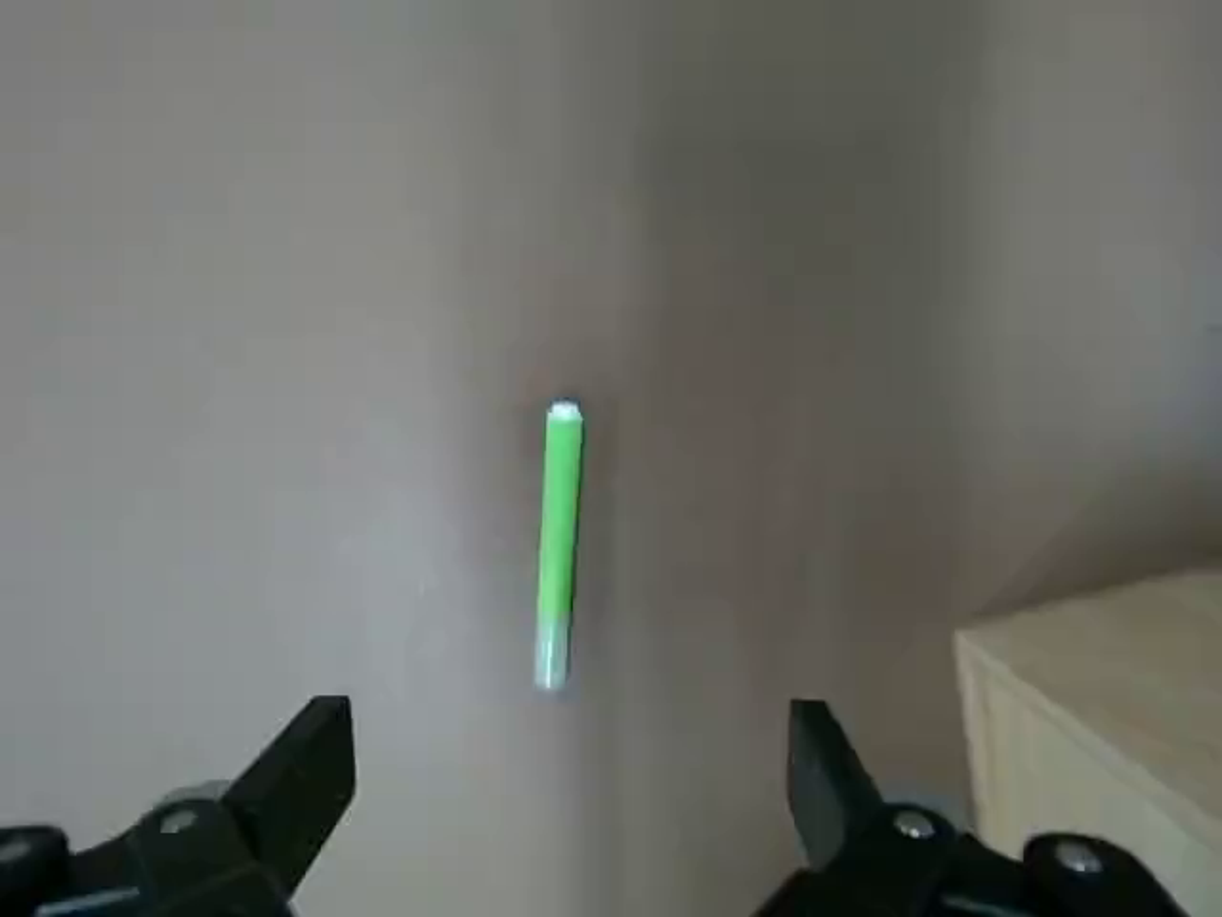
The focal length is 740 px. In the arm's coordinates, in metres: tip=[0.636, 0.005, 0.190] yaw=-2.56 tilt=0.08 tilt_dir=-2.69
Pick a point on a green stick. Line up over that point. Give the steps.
Green stick: pixel (558, 543)
Where the gripper would land: (571, 525)
Offset right in the image ≈ -0.006 m
Offset up in the image ≈ -0.008 m
Image right, in the arm's axes = (cos(yaw), sin(yaw)) = (cos(-2.56), sin(-2.56)) = (-0.836, -0.549)
Image up, in the arm's axes = (-sin(yaw), cos(yaw)) = (0.549, -0.836)
Move = offset right × image right + offset up × image up = -0.006 × (-0.836, -0.549) + (-0.008) × (0.549, -0.836) = (0.001, 0.010) m
Goal = tip + move = (0.636, 0.005) + (0.001, 0.010) = (0.637, 0.015) m
Distance to move = √(0.001² + 0.010²) = 0.010 m
Lined up before moving (within 0.02 m)? 0.010 < 0.02, so yes
